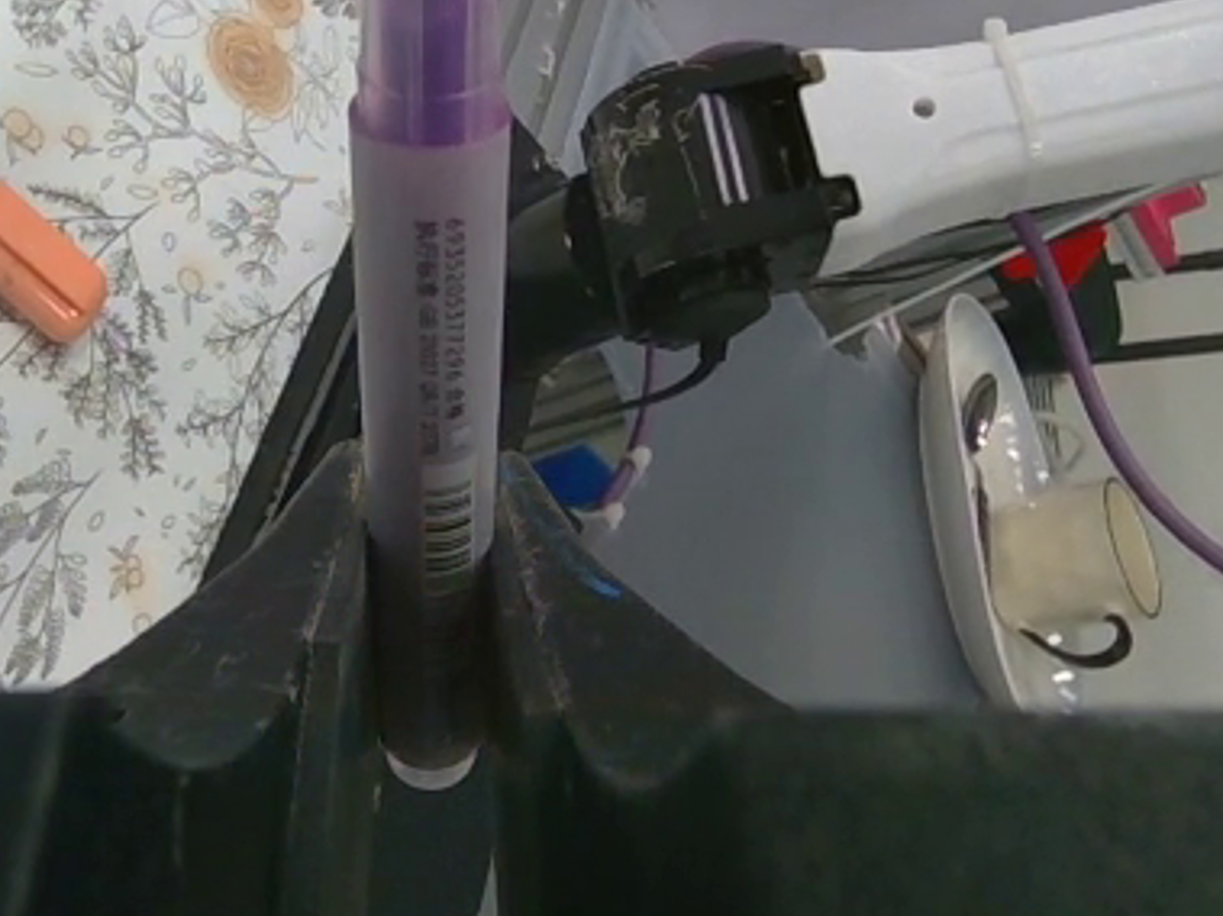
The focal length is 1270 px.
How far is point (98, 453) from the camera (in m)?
0.346
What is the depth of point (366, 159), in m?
0.086
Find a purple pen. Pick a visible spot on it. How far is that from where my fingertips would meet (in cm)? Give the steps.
Where the fingertips would meet: pixel (431, 474), depth ≈ 14.9 cm
Purple pen: pixel (427, 117), depth ≈ 8.3 cm
Ahead = object depth − fingertip depth = 8.3 − 14.9 = -6.6 cm
Right of the fingertips ≈ 0.0 cm
Down from the fingertips ≈ -3.1 cm
Total distance = √(ahead² + right² + down²) = √((-6.6)² + 0.0² + (-3.1)²) = 7.3 cm
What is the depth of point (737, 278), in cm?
40.8
